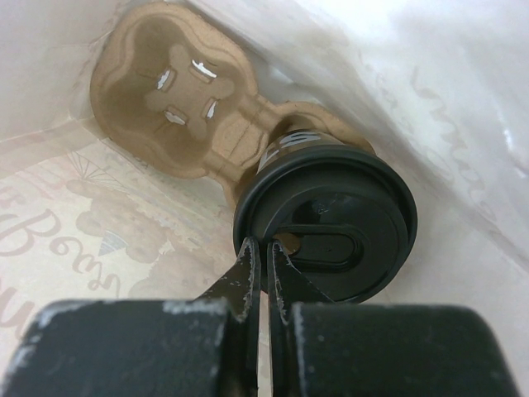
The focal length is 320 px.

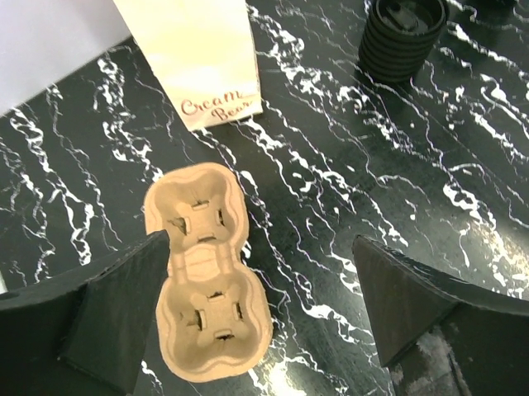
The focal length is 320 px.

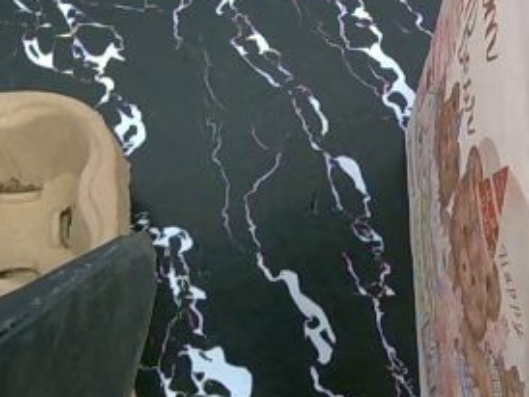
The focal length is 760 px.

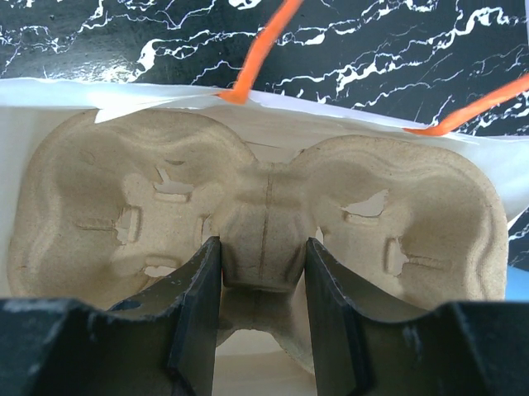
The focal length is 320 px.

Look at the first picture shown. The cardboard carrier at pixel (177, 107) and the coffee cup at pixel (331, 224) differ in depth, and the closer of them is the coffee cup.
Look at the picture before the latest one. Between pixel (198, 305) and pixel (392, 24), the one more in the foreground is pixel (198, 305).
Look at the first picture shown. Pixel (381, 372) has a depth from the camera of 0.03 m.
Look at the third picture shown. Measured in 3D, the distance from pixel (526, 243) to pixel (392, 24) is 0.29 m.
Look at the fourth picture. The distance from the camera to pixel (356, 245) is 0.18 m.
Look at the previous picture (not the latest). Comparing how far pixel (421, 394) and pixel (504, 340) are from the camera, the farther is pixel (421, 394).
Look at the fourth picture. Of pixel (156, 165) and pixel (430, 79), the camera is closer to pixel (156, 165).
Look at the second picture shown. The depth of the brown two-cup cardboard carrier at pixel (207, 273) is 0.32 m.
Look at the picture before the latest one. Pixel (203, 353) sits 0.38 m from the camera.
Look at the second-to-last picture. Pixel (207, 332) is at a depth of 0.39 m.
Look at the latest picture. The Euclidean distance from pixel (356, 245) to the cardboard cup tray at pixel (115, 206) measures 0.13 m.
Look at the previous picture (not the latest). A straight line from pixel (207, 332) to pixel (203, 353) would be 0.01 m long.
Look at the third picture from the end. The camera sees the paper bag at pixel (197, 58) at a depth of 0.34 m.
